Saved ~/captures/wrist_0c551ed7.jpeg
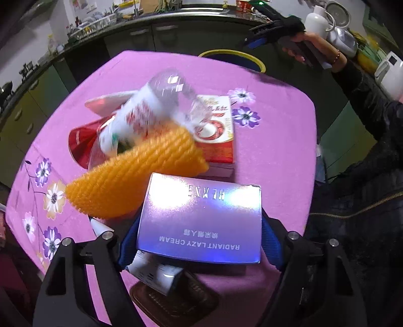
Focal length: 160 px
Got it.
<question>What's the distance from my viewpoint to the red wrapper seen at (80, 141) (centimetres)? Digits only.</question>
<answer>15.0</answer>
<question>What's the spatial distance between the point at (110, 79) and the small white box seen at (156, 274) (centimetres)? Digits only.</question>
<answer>42.1</answer>
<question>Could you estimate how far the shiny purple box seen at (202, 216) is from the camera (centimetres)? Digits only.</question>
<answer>9.0</answer>
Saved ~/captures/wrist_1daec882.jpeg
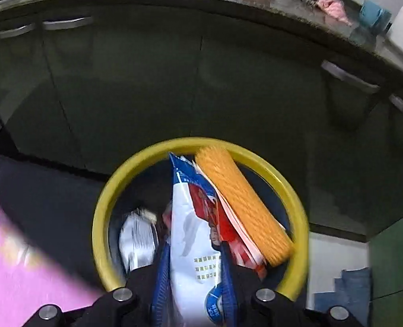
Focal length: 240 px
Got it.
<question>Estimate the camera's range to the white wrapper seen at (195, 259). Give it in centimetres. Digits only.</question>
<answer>9.9</answer>
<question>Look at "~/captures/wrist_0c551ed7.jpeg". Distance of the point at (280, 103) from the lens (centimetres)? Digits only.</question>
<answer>25.7</answer>
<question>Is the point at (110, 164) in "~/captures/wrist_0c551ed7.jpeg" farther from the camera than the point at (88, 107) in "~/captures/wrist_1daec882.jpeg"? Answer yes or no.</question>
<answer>No</answer>
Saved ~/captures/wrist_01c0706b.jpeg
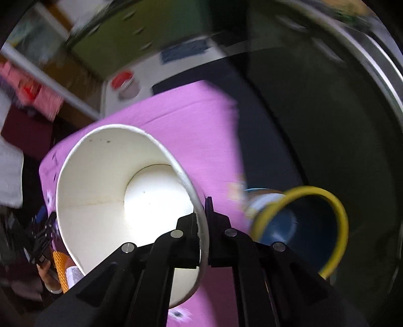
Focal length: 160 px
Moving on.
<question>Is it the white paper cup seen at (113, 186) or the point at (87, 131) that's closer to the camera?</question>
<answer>white paper cup seen at (113, 186)</answer>
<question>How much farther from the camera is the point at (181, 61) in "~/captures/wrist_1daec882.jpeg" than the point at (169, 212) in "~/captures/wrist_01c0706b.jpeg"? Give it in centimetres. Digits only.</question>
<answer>32.6</answer>
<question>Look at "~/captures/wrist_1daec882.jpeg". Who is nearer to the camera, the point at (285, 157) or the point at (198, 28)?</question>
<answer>point at (198, 28)</answer>
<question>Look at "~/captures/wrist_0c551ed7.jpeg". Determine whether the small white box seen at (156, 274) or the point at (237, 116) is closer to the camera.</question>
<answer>small white box seen at (156, 274)</answer>
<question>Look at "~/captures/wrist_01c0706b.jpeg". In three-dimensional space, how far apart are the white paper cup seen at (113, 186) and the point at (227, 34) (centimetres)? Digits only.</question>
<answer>126.3</answer>
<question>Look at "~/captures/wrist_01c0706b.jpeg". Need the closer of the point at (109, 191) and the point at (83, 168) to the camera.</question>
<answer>point at (83, 168)</answer>
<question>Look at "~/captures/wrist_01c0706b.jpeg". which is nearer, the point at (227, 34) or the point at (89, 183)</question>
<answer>point at (89, 183)</answer>
